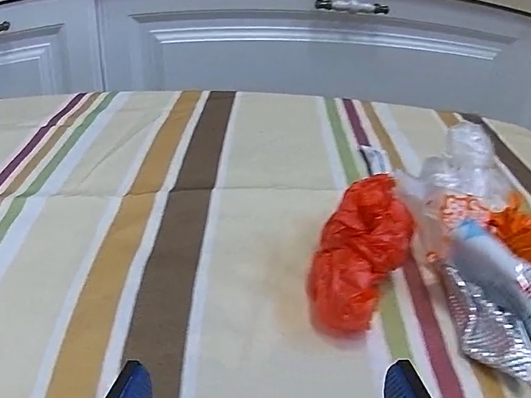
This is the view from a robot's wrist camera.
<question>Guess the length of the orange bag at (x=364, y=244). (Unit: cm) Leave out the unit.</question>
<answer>7.8</answer>
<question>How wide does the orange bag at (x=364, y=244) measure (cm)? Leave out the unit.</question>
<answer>4.1</answer>
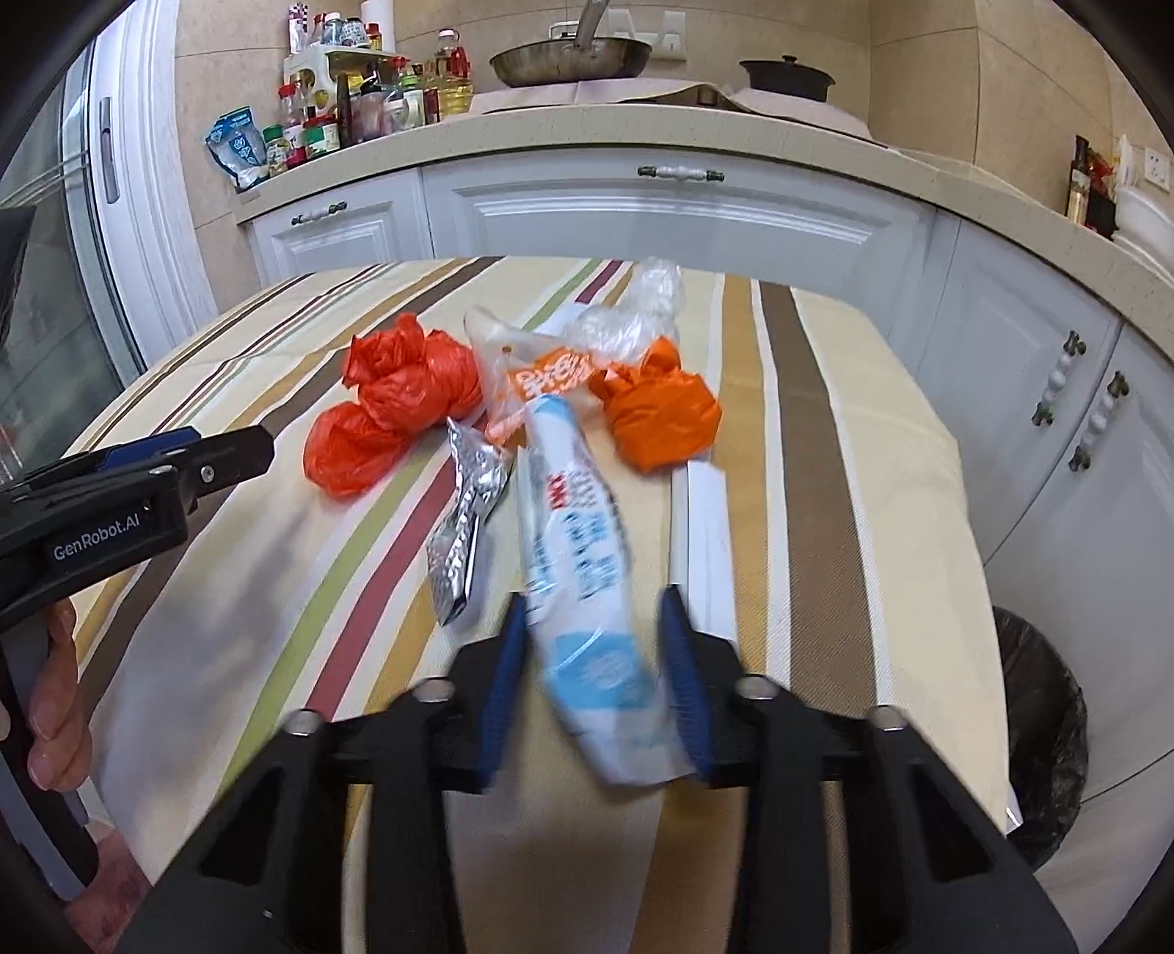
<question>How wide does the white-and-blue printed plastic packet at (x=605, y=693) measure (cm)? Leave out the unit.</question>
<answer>2.6</answer>
